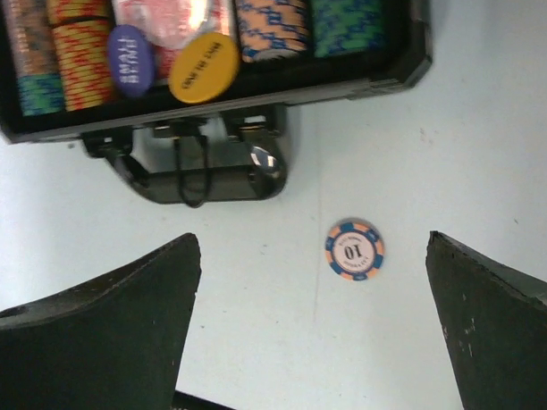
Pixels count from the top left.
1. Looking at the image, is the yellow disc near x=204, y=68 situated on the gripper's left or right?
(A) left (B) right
A
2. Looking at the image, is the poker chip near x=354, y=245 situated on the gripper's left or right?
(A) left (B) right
B
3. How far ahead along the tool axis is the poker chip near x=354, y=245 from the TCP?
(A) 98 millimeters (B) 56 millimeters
B
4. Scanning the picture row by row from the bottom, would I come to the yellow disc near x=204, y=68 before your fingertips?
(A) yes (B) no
B
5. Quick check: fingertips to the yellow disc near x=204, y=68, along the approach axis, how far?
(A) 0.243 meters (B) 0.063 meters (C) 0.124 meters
C
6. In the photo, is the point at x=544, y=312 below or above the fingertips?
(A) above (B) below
B
